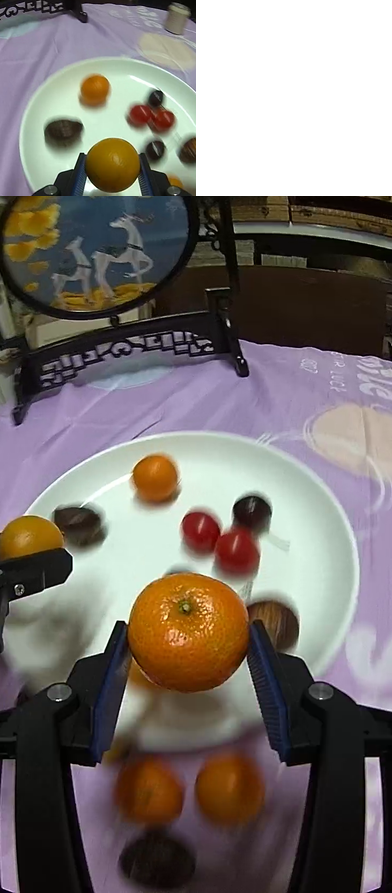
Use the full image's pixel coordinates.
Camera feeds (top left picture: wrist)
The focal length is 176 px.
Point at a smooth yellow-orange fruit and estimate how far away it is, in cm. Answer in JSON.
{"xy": [113, 165], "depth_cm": 9.9}
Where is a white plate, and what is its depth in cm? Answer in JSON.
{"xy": [43, 103], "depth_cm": 20.7}
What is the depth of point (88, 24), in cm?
42.6
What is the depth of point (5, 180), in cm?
15.9
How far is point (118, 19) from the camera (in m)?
0.47
